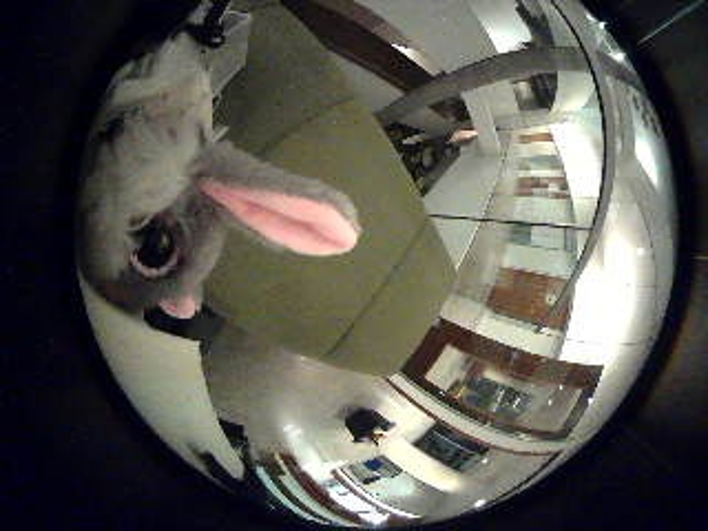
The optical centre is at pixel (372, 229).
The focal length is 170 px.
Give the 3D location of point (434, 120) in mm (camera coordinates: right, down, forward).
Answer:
(2117, -3633, 4935)

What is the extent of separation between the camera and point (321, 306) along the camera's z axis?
453 mm

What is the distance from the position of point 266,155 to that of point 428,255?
0.733m

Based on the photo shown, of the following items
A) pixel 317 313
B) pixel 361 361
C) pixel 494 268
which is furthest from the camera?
pixel 494 268

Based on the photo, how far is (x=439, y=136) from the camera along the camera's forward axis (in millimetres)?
5548

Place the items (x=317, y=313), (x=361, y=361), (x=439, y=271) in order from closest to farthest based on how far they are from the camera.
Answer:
(x=317, y=313)
(x=361, y=361)
(x=439, y=271)

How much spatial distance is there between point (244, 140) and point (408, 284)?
749 millimetres

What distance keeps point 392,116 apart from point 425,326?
527.5 centimetres

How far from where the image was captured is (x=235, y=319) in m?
0.307

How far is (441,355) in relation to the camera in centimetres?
137.4

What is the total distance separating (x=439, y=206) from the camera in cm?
347.7

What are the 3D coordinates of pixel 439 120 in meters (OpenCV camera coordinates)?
(2.275, -3.641, 4.912)

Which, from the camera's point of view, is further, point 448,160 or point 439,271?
point 448,160

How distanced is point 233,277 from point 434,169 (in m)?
5.626

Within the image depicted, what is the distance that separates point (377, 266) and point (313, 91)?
0.597 metres

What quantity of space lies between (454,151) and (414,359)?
5.898 metres

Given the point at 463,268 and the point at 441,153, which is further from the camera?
the point at 441,153

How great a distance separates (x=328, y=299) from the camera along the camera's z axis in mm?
465

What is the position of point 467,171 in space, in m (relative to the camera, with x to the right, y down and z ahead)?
(2.536, -1.449, 3.959)

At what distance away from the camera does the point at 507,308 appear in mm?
2001

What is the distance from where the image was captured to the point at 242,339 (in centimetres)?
62.6

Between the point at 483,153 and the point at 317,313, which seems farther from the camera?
the point at 483,153

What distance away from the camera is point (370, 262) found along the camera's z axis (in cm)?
55.1
